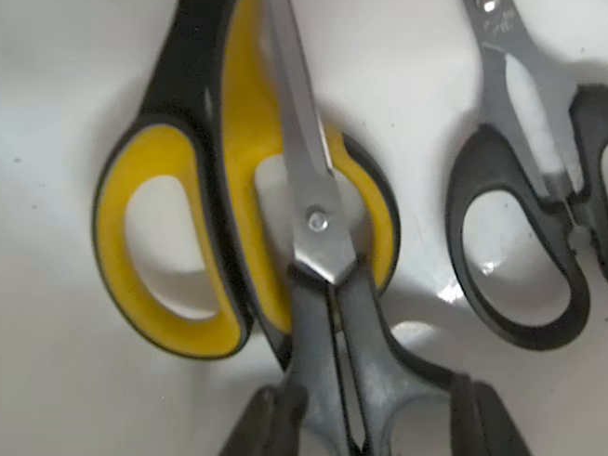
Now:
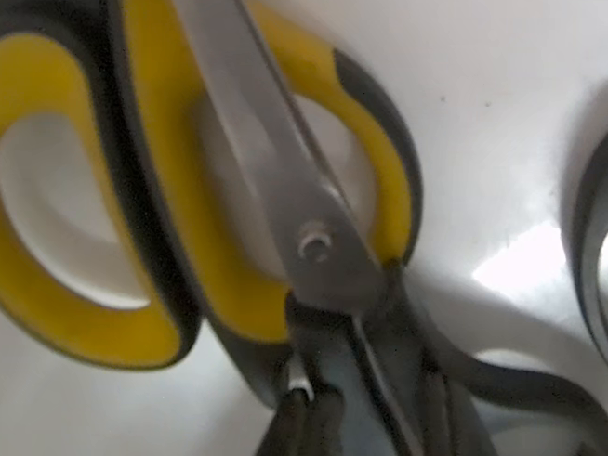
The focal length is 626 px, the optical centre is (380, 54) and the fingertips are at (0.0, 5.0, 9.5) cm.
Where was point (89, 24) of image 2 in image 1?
[194, 118]
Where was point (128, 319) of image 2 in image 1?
[203, 324]
